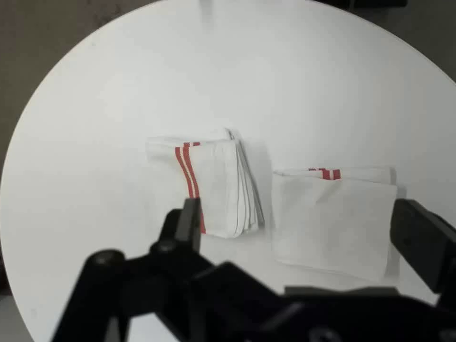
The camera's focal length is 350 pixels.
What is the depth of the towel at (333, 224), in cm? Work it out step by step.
Physical size: about 15.6 cm
Edge pixels: (333, 271), (334, 168)
Size in pixels = sqrt((334 - 333)^2 + (271 - 168)^2) = 103 px
Distance from the camera = focal length * physical size / size in pixels = 350 * 15.6 / 103 = 53.0 cm
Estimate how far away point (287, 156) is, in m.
0.510
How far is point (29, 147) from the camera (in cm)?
63.3
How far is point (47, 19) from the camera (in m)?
1.532
